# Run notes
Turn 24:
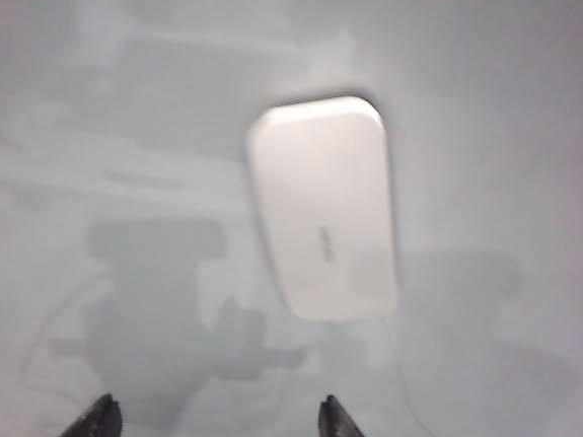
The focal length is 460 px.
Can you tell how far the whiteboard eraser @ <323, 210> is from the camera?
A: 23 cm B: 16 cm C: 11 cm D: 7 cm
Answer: A: 23 cm
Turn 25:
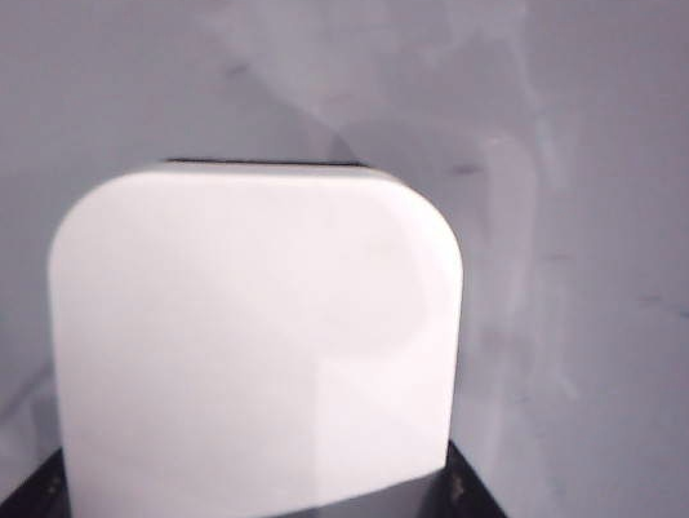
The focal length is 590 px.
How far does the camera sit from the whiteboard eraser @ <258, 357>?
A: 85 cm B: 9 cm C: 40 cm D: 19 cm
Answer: B: 9 cm
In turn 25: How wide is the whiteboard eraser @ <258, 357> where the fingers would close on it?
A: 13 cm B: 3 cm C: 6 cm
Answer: C: 6 cm
